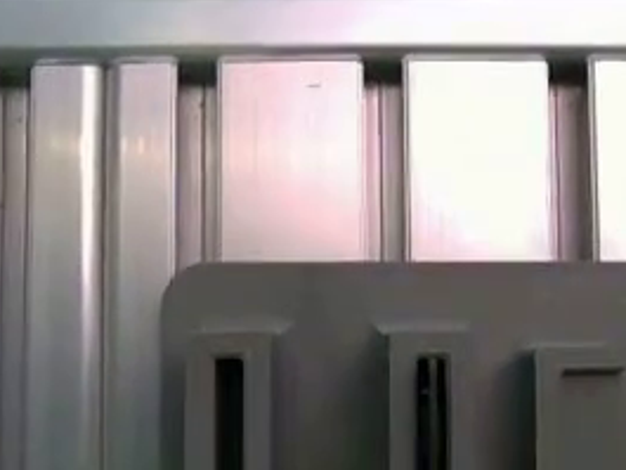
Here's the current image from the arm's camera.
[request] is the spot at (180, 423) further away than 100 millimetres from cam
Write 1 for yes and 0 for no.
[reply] 1
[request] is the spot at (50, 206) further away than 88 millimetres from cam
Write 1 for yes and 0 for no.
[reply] 1
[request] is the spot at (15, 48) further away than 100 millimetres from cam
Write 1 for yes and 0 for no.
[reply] 1
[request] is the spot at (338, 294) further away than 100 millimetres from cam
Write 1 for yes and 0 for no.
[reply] 1
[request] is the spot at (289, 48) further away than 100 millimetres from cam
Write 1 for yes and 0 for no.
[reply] 1
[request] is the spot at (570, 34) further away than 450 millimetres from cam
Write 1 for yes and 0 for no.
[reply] 0
